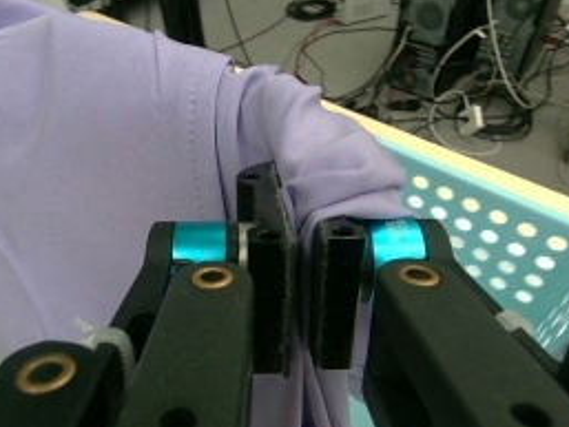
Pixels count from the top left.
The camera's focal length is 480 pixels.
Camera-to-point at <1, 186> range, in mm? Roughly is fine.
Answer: 144 mm
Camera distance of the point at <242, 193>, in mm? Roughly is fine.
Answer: 104 mm
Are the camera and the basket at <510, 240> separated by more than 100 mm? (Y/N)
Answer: Y
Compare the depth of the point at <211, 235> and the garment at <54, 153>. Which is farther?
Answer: the garment at <54, 153>
